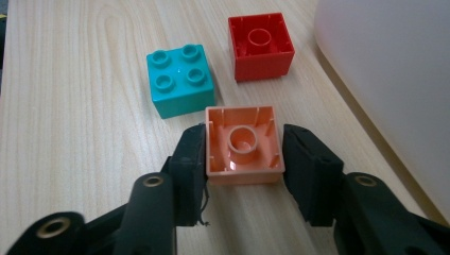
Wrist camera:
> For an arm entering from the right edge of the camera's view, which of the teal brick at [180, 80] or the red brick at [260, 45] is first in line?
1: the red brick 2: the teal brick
1: the red brick
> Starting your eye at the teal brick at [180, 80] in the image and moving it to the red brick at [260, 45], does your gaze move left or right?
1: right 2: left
1: right
